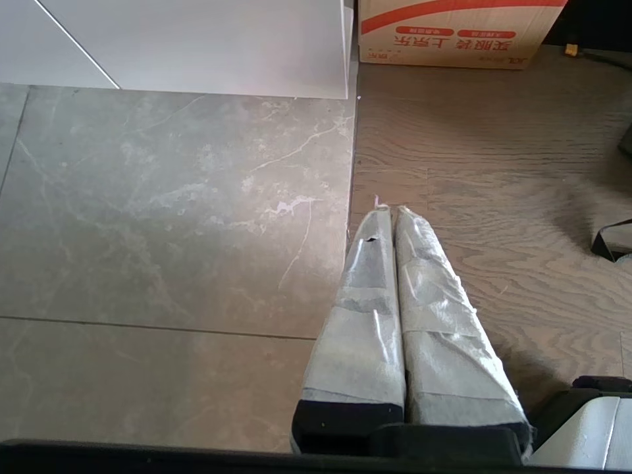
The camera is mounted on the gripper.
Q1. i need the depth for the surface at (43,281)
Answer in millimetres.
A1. 741 millimetres

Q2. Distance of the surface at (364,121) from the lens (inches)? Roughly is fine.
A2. 30 inches

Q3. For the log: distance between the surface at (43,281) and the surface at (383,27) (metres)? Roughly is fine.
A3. 0.70 metres

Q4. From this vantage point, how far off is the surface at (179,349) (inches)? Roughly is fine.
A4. 27 inches

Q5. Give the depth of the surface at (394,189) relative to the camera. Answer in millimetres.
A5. 727 millimetres

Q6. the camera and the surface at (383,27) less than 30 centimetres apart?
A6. nope

